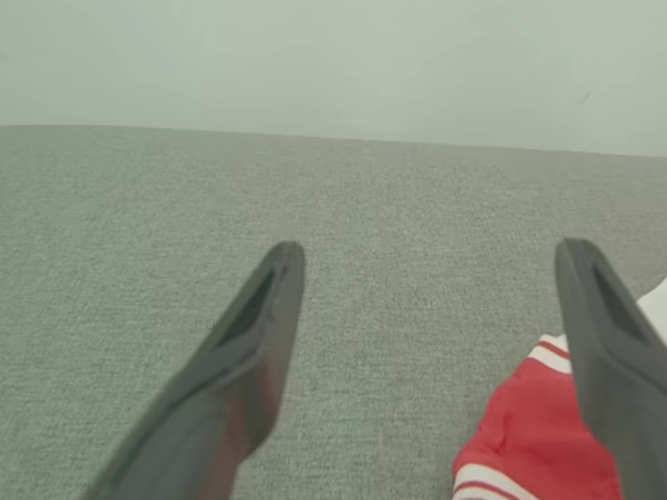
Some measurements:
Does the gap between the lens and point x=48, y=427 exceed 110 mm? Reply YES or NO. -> YES
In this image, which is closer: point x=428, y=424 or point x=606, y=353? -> point x=606, y=353
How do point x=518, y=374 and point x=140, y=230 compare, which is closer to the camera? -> point x=518, y=374
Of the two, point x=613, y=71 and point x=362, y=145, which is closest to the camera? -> point x=362, y=145
